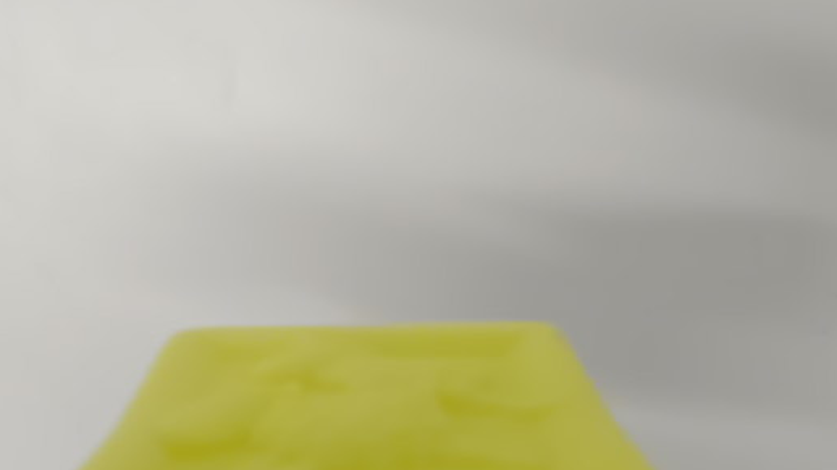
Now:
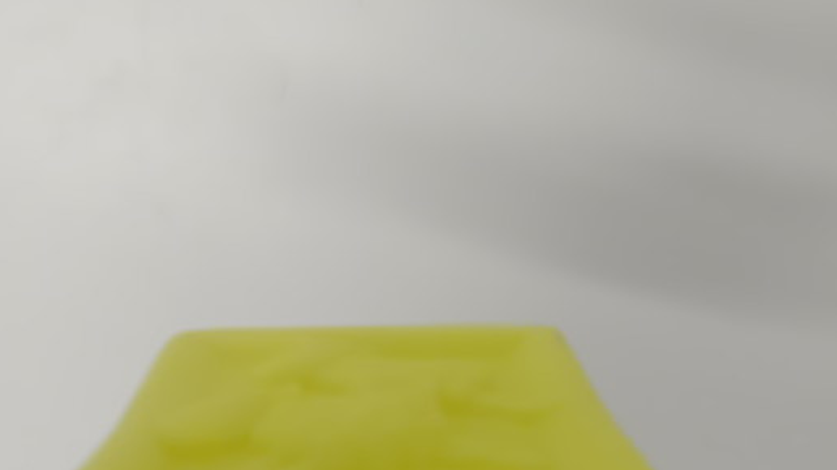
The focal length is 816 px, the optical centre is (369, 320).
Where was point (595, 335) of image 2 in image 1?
[708, 456]
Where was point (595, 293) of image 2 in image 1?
[710, 396]
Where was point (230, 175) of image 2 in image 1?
[159, 224]
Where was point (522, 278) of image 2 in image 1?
[601, 375]
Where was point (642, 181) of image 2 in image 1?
[788, 232]
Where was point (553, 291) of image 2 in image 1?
[647, 393]
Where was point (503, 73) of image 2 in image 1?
[579, 68]
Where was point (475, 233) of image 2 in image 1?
[532, 309]
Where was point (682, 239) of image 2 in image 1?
out of view
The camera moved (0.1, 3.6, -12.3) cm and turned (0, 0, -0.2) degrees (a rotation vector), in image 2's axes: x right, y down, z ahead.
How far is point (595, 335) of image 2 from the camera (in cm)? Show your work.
Match in image 1: (708, 456)
Lens distortion: small
Corrected for the turn = (708, 456) rotated by (0, 0, 0.2) degrees = (708, 457)
Parallax in y = 457 − 335 = 122 px
Pixels from centre = 457 − 320 = 137 px
Depth = (focal length × move down − pixels from centre × move ahead) ÷ parallax = (816 × 3.6 − 137 × (-12.3)) ÷ 122 = (2937.6 − (-1685.1)) ÷ 122 = 4622.7 ÷ 122 = 37.9 cm
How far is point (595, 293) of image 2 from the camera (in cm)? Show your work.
Match in image 1: (710, 396)
Lens distortion: small
Corrected for the turn = (710, 396) rotated by (0, 0, 0.2) degrees = (710, 397)
Parallax in x = 710 − 595 = 115 px
Pixels from centre = 710 − 369 = 341 px
Depth = (focal length × move right − pixels from centre × move ahead) ÷ parallax = (816 × 0.1 − 341 × (-12.3)) ÷ 115 = (81.6 − (-4194.3)) ÷ 115 = 4275.9 ÷ 115 = 37.2 cm
